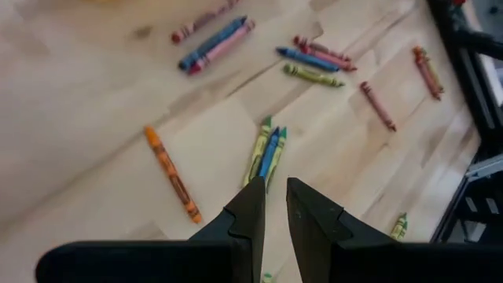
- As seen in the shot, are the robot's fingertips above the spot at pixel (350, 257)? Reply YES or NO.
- YES.
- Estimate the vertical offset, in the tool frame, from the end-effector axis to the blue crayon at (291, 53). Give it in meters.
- It's 0.053m up in the gripper's frame.
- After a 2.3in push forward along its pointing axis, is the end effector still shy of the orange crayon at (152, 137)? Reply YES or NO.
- YES.
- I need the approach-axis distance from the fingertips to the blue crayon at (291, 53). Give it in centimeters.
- Still 20.4cm.
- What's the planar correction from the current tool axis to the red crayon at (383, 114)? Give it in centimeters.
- You'd move 17.4cm to the right and 2.8cm down.
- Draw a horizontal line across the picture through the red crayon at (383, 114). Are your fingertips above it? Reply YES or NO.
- NO.
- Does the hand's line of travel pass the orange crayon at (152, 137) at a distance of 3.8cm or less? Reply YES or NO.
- NO.
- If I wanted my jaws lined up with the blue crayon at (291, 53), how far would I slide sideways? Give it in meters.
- From here, 0.031m to the right.
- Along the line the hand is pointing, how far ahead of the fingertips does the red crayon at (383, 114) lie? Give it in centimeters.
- That'd be 25.8cm.
